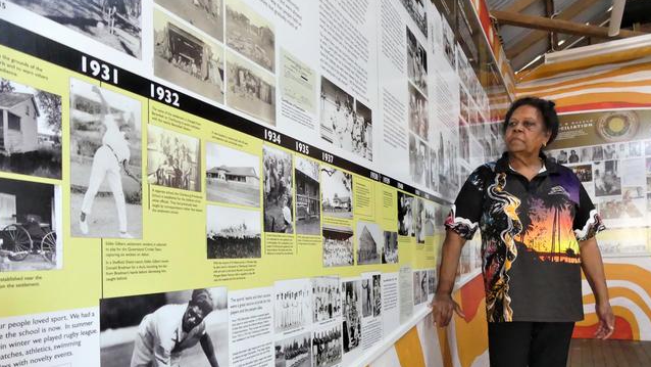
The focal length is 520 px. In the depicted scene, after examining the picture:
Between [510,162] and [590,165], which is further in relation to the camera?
[590,165]

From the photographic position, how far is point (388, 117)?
1698 mm

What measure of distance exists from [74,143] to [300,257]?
587mm

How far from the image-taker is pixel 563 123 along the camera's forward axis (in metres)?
6.02

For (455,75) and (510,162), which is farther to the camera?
(455,75)

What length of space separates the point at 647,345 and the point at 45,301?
237 inches

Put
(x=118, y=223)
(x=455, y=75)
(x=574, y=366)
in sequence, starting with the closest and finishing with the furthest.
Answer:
(x=118, y=223), (x=455, y=75), (x=574, y=366)

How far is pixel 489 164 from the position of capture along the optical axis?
2.11 m

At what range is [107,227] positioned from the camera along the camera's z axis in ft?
2.00

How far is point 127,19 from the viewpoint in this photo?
0.65 metres

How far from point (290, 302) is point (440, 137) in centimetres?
162

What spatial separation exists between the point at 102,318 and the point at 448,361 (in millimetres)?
2232

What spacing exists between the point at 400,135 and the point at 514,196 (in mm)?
519

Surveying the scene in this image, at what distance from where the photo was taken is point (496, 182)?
2.03m

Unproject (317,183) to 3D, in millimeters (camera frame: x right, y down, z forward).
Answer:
(-17, 0, 1180)

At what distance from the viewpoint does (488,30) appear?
4076 millimetres

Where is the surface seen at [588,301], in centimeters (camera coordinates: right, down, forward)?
(278, 124, 552)

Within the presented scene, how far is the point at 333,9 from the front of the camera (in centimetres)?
131

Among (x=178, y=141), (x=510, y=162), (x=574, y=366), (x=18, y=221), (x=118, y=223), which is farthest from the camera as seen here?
(x=574, y=366)

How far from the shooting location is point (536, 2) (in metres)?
5.63

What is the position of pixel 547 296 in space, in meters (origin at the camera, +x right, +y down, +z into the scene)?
(0.81, 0.41, 1.91)

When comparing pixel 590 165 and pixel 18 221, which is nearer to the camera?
pixel 18 221

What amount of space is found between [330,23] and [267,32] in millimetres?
346
